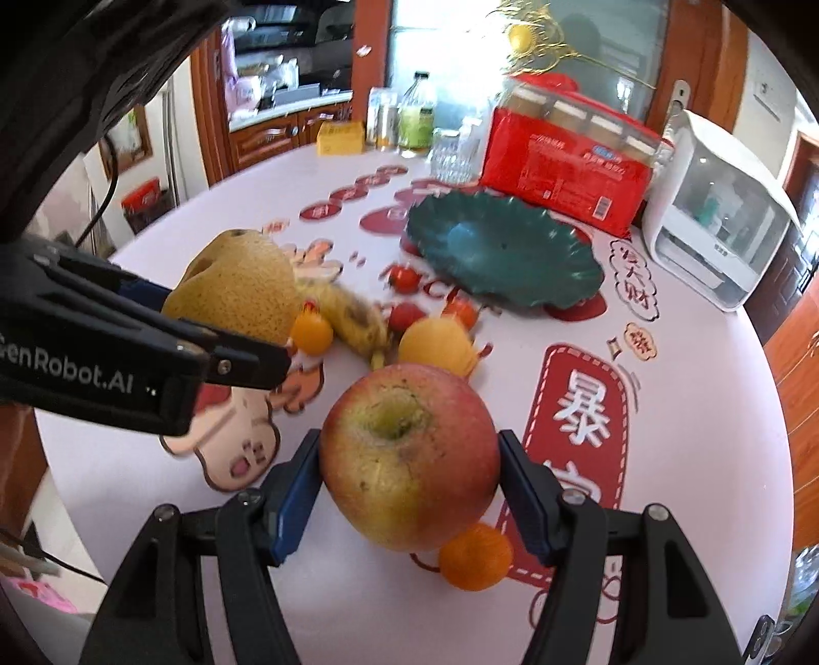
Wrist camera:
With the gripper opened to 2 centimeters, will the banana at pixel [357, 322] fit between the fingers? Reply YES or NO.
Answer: NO
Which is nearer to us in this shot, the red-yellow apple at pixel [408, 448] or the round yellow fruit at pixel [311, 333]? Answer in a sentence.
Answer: Depth-wise, of the red-yellow apple at pixel [408, 448] and the round yellow fruit at pixel [311, 333], the nearer is the red-yellow apple.
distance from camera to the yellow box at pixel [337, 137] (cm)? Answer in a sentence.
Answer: The yellow box at pixel [337, 137] lies at roughly 53.0 centimeters from the camera.
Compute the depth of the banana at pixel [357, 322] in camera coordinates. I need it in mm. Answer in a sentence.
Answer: In this image, the depth of the banana at pixel [357, 322] is roughly 227 millimeters.
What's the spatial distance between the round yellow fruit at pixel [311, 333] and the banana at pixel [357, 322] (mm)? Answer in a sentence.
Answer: The straight-line distance between the round yellow fruit at pixel [311, 333] and the banana at pixel [357, 322] is 35 millimeters.
